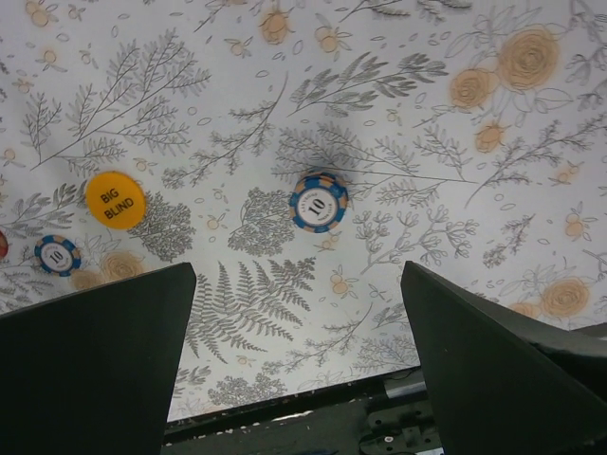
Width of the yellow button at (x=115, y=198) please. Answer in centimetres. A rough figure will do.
5 cm
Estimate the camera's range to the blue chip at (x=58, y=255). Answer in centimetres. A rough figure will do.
33 cm
